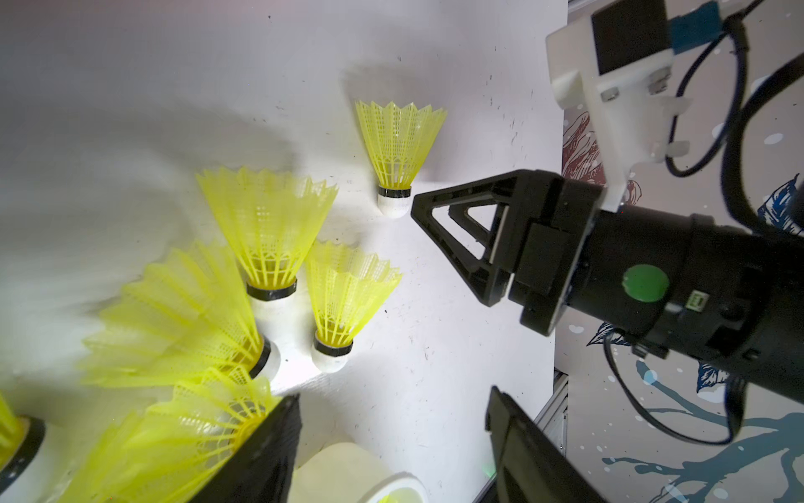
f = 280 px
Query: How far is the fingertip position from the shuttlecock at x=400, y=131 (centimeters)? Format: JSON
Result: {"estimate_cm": 15.4}
